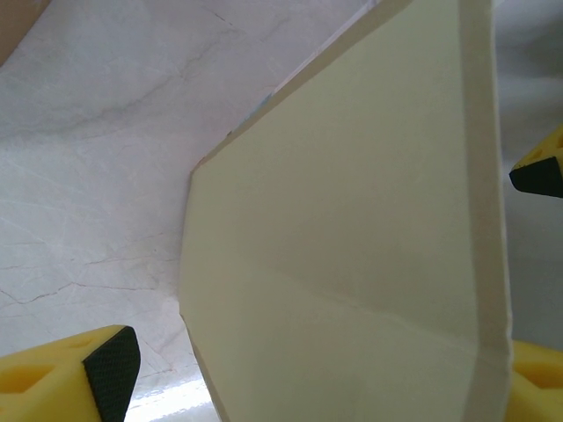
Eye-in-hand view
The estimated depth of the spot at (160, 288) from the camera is 28 centimeters.
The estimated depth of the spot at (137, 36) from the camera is 29 centimeters.
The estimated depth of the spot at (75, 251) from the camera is 26 centimeters.
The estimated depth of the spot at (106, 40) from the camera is 28 centimeters.
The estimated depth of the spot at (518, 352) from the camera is 7 centimeters.
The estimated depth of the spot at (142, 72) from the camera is 29 centimeters.
